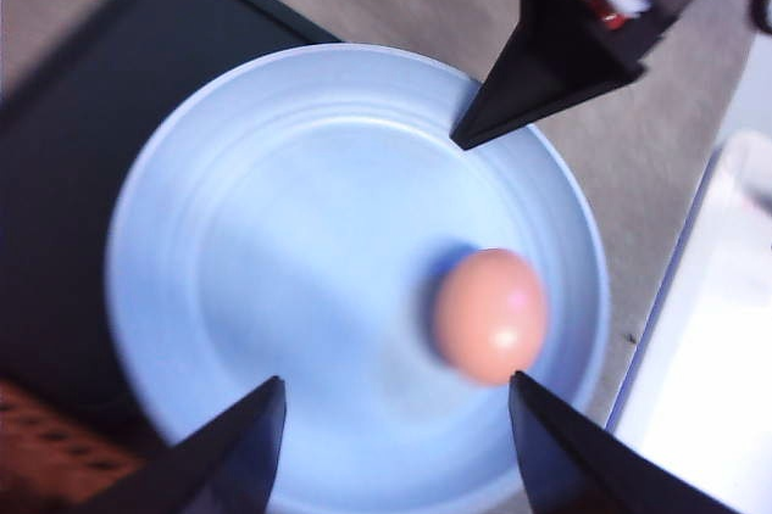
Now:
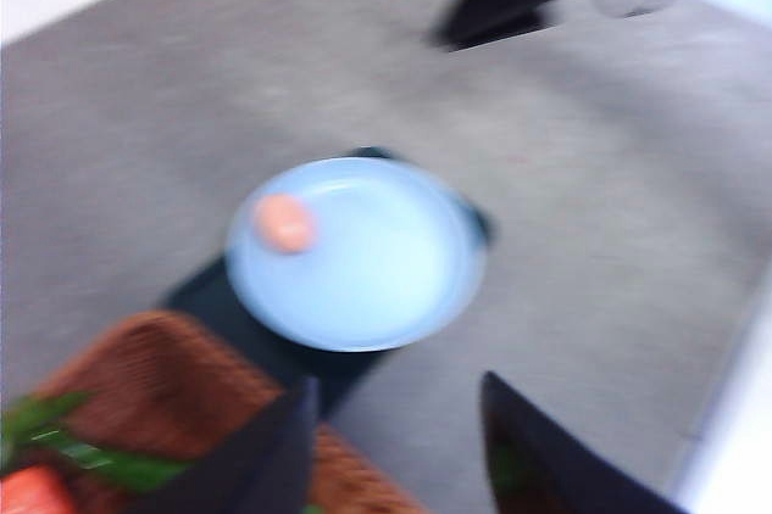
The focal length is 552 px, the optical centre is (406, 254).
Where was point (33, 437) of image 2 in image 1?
out of view
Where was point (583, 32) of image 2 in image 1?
out of view
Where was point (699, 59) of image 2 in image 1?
out of view
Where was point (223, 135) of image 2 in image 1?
out of view
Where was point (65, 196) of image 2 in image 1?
out of view
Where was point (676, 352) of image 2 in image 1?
[621, 234]
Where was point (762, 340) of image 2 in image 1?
[720, 204]
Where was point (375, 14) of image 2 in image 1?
out of view
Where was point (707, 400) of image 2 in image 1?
[660, 292]
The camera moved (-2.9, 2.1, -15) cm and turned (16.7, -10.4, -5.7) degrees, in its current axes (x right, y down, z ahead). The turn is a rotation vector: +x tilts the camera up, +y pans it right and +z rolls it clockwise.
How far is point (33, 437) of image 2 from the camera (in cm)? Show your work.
In image 1: out of view, so can't triangulate
Depth: about 33.4 cm
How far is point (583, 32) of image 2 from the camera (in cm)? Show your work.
In image 1: out of view, so can't triangulate
Depth: about 72.8 cm
